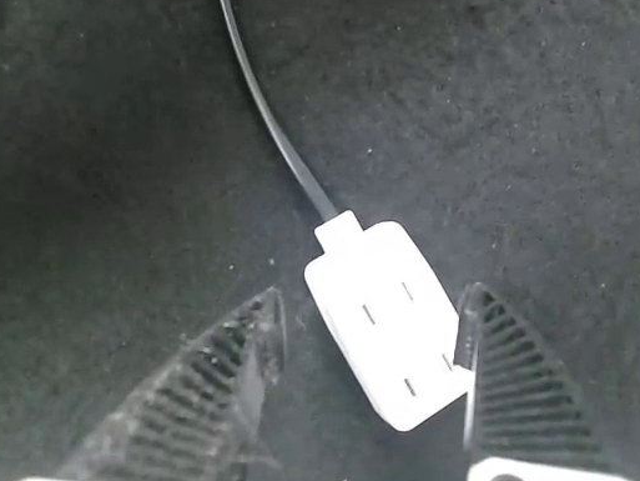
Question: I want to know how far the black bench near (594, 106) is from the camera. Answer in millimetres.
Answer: Looks like 172 mm.

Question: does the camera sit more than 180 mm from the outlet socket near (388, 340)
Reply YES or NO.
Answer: NO

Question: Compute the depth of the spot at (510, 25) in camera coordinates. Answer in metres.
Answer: 0.168 m from the camera.

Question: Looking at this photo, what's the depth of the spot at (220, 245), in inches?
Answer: It's 6.1 in away.

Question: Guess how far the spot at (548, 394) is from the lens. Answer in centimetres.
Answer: Depth: 9.5 cm.

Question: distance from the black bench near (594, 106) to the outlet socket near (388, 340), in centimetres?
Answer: Around 10.0 cm, point to point.

